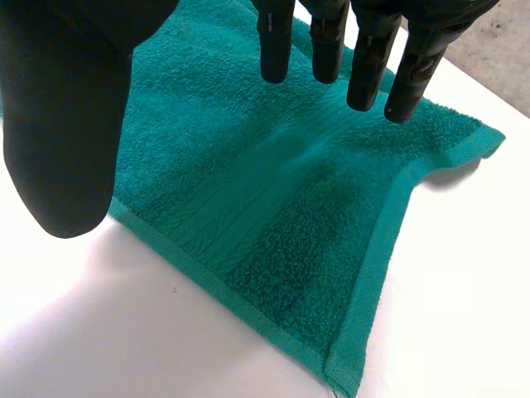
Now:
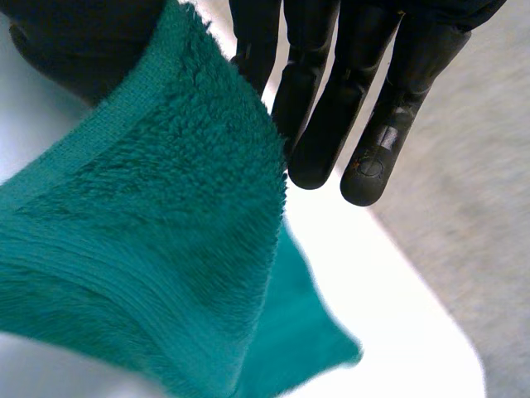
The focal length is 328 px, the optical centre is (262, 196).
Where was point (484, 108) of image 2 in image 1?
out of view
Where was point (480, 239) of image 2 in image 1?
out of view
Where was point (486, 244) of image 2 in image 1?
out of view
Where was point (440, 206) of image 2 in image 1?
out of view
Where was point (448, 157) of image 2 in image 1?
out of view
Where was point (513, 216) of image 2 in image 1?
out of view
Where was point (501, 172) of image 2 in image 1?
out of view
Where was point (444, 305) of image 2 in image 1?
out of view
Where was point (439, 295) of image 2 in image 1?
out of view
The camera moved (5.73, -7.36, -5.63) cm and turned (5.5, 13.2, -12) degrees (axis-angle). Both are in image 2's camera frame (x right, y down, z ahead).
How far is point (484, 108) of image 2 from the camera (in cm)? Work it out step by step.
In image 1: out of view, so can't triangulate
Depth ≈ 56.6 cm
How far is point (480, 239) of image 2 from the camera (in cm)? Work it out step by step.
In image 1: out of view, so can't triangulate
Depth ≈ 60.8 cm
